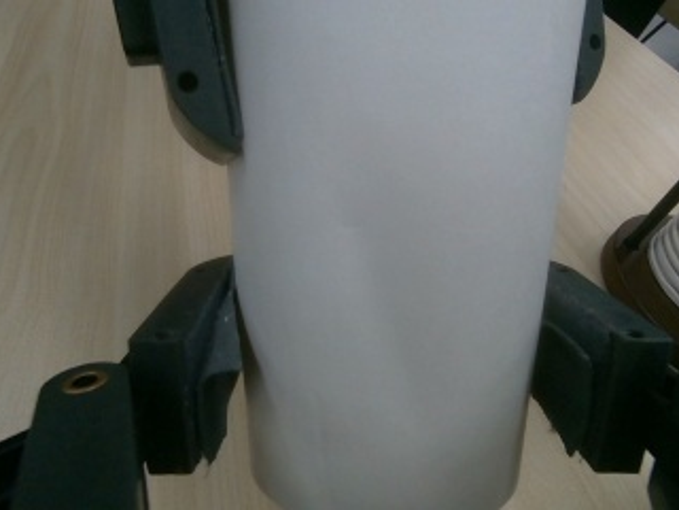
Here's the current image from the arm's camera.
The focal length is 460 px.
Q: Which lies at a shorter distance from the camera: point (501,292) or point (1,86)? Answer in a sentence.
A: The closer one is point (501,292).
Q: distance camera point (272,264)
A rough figure will do. Answer in a sentence.
A: The camera is 7 centimeters from point (272,264).
Q: how far point (272,264) from point (225,481)
A rough figure will do. Tell me briefly.
A: Somewhere around 10 centimeters.
Q: what depth is point (559,341) at
A rough figure will do. Tell me briefly.
A: Depth: 8 centimeters.
Q: Please report the distance between the lens and point (440,419). A rough figure will do. Tell me briefly.
A: About 7 centimeters.
